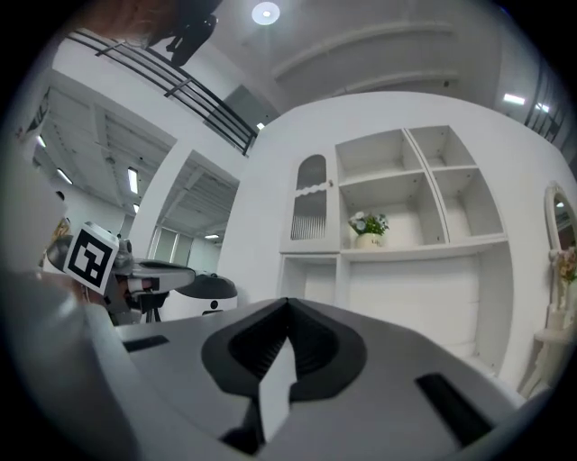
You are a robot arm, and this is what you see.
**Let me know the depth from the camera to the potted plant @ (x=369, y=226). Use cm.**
I'd say 50.1 centimetres.

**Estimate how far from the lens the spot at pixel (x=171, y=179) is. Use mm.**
Depth: 1066 millimetres.

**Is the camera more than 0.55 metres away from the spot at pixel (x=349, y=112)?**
yes

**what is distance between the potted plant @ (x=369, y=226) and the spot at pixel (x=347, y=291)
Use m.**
About 0.320 metres, straight-line.

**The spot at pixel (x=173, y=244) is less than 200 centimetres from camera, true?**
no

